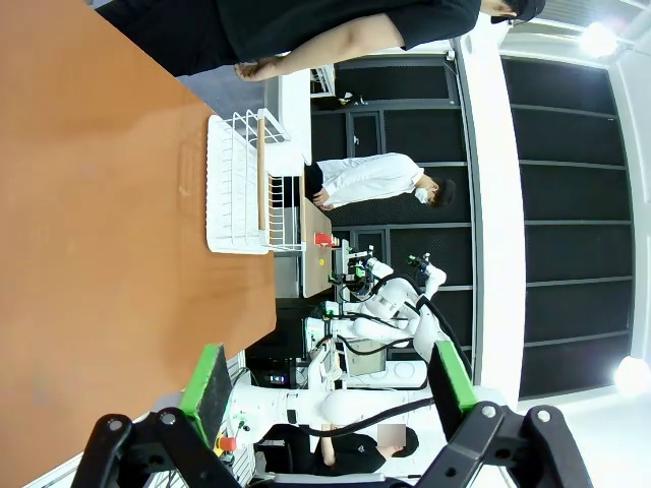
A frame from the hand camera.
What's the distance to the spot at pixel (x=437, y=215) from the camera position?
4.90m
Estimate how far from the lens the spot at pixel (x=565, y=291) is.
4.10m
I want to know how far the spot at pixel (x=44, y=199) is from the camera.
0.33m
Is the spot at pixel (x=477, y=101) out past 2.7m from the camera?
yes
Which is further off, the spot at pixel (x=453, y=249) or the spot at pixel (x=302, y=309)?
the spot at pixel (x=453, y=249)
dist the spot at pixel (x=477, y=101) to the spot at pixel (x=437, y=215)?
1.67m
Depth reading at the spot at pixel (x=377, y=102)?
5.13m
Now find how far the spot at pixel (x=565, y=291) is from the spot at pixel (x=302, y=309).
3.77m
